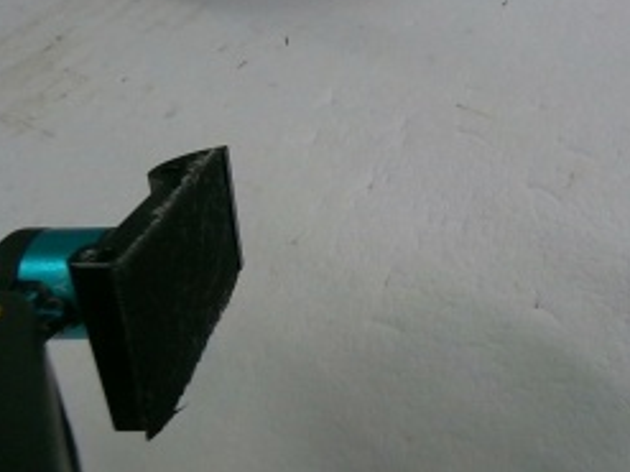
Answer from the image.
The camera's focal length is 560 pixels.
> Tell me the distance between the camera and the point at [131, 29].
Around 23.5 centimeters
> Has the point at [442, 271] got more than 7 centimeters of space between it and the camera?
Yes
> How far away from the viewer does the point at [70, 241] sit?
Around 8.9 centimeters
